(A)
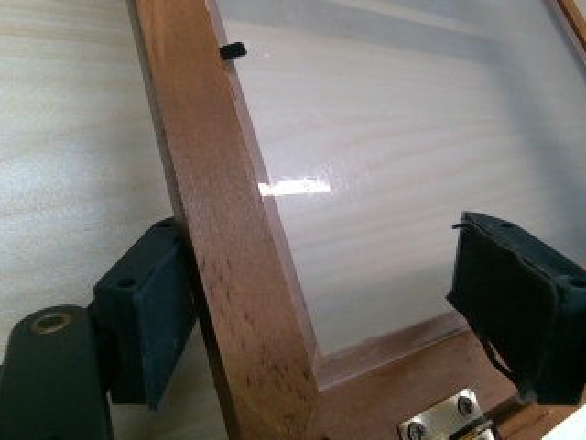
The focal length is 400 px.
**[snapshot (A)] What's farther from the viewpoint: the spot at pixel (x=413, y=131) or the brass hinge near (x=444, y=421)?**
The spot at pixel (x=413, y=131)

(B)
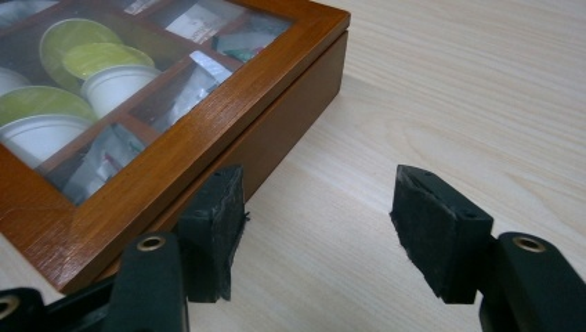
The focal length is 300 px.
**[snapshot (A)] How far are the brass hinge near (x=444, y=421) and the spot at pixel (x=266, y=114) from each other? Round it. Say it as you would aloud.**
Twelve centimetres

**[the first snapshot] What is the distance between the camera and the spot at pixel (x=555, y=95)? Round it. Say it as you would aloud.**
Twenty-nine centimetres

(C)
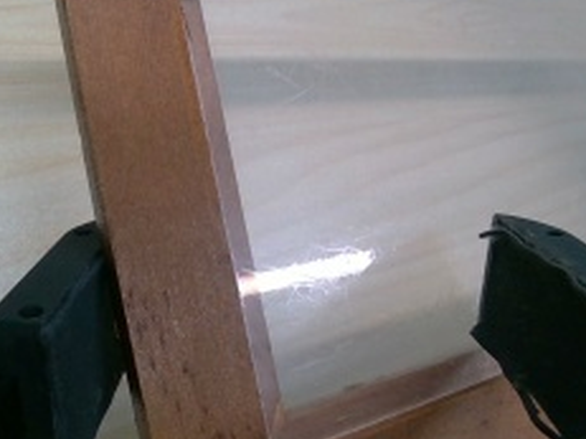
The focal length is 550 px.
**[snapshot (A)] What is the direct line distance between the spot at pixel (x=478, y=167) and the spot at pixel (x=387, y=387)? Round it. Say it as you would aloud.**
Seventeen centimetres

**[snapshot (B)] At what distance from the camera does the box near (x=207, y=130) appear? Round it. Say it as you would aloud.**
Thirteen centimetres

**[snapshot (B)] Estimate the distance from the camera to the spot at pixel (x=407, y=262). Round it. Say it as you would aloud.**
Sixteen centimetres

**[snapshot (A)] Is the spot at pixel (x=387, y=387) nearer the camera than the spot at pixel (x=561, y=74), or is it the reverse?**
The spot at pixel (x=387, y=387)

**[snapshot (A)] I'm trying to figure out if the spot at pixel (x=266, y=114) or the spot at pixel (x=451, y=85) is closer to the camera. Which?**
The spot at pixel (x=266, y=114)

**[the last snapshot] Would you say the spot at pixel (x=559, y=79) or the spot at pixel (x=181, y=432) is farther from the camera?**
The spot at pixel (x=559, y=79)

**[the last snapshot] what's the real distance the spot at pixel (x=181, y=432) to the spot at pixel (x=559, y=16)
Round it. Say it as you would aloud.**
Thirty-two centimetres

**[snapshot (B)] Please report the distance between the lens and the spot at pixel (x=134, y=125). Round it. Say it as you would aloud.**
Fifteen centimetres

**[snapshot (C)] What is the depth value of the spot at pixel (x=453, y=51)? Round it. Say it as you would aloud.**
Twenty-five centimetres

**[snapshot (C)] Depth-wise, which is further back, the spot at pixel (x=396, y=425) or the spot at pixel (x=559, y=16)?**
The spot at pixel (x=559, y=16)

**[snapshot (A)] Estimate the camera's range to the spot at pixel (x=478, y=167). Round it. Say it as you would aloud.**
Twenty-one centimetres

